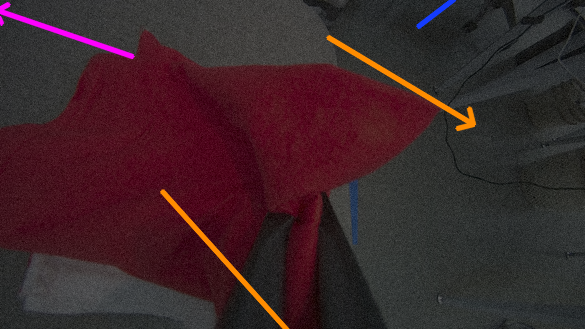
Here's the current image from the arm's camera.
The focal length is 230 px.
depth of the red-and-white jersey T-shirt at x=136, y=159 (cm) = 13.8
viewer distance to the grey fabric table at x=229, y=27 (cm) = 22.9
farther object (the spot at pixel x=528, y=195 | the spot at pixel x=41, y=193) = spot at pixel x=528, y=195
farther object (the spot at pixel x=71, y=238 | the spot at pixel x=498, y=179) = spot at pixel x=498, y=179
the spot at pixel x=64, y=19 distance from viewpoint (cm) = 16.3
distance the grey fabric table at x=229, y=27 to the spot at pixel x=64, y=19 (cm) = 13.3
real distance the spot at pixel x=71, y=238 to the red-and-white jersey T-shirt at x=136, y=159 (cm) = 5.6
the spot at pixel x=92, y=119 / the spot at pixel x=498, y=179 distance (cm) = 141.3
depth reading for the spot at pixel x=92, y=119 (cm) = 13.9
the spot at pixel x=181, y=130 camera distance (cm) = 15.0
